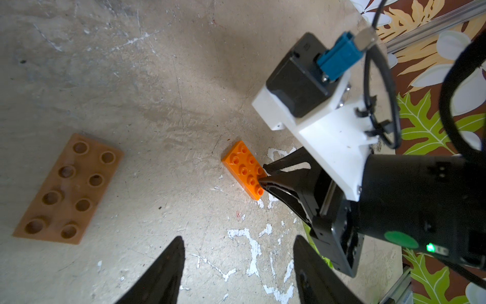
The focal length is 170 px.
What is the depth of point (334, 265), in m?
0.125
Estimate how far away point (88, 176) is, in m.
0.118
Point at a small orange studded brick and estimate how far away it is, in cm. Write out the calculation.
Position in the image: (242, 164)
Opposite edges: (231, 150), (263, 191)
Size in the image = √((263 - 231)² + (191 - 150)²) = 52 px
True size ≈ 6.1 cm
Distance from the camera = focal length × true size / size in the image = 170 × 6.1 / 52 = 19.9 cm
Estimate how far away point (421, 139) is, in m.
0.564
